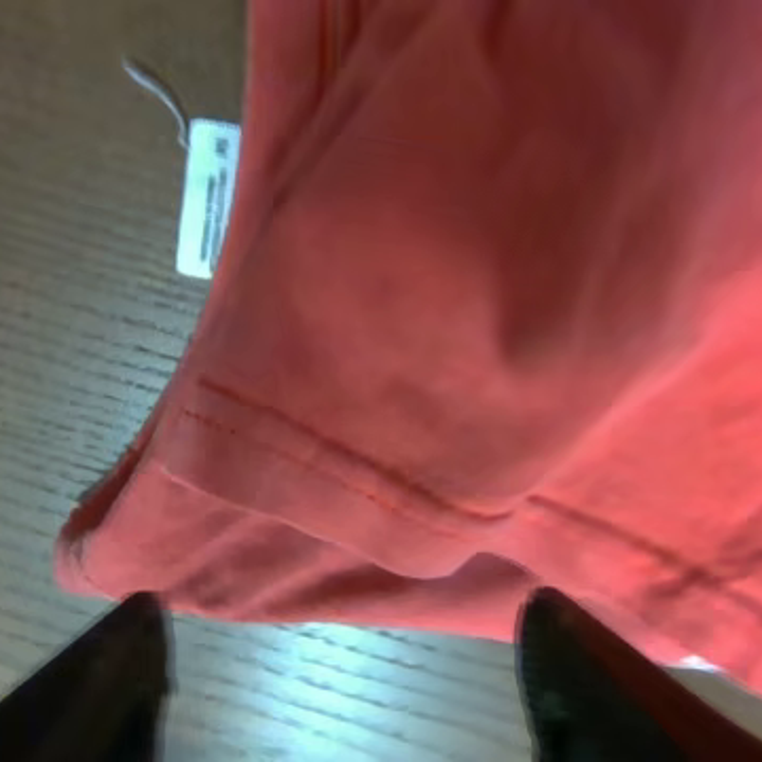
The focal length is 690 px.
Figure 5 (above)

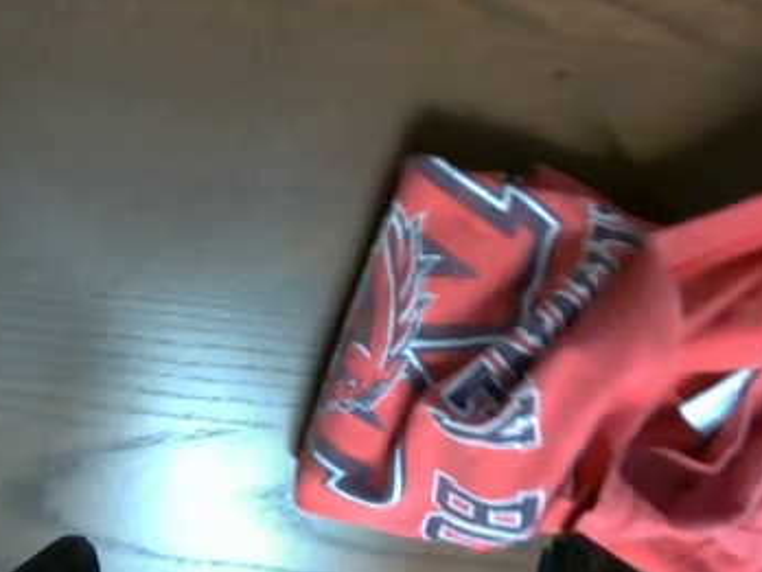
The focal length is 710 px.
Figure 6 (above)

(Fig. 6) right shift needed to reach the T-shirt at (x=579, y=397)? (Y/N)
Y
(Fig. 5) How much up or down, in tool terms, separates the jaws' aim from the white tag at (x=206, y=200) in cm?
Up: 4.3 centimeters
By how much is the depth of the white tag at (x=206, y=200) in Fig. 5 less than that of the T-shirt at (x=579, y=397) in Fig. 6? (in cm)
11.4 centimeters
